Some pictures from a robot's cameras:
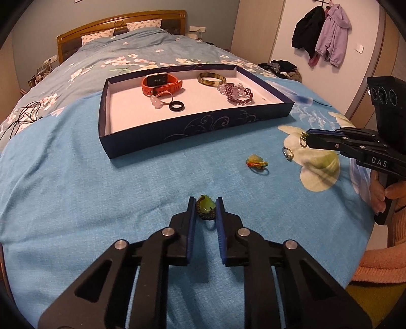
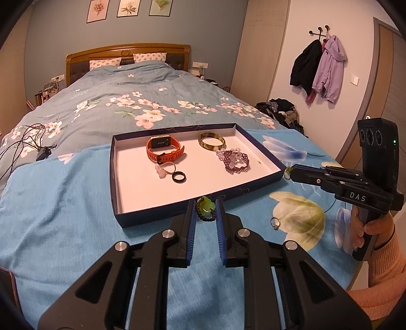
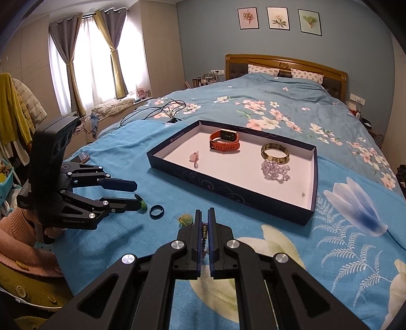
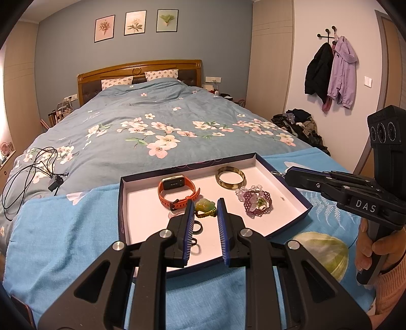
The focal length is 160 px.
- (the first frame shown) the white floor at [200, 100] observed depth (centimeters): 24.0
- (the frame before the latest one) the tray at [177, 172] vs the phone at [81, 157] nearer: tray
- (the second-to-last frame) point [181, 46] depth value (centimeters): 237.2
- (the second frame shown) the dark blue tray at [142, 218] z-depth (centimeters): 17.0
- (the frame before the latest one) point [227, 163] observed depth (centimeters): 29.4
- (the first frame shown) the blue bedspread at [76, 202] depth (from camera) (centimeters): 10.8
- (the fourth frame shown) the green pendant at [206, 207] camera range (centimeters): 12.3
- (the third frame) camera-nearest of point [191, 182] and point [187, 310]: point [187, 310]
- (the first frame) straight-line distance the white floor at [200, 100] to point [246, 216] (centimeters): 19.2
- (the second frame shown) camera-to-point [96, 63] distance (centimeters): 128.2
